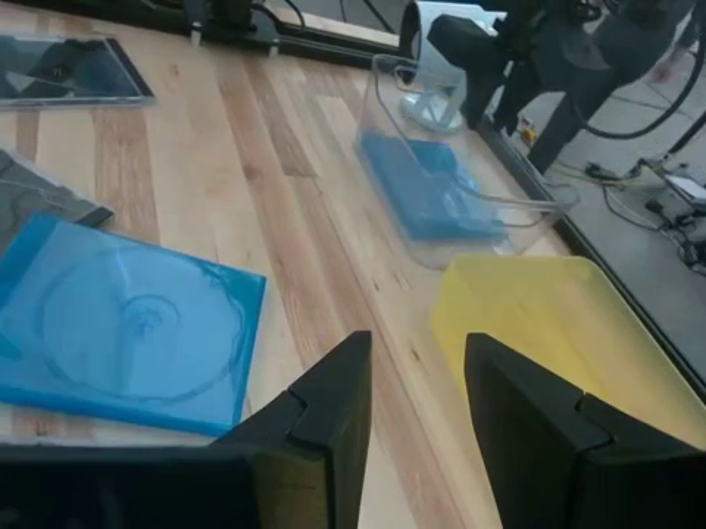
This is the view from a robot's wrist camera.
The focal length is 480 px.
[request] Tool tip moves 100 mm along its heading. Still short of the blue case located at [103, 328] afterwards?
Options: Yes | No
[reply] Yes
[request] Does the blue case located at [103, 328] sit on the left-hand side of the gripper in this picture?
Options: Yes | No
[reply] Yes
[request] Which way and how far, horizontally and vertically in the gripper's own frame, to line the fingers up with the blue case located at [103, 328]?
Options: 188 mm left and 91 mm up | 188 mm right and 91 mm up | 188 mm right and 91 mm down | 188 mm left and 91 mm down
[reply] 188 mm left and 91 mm down
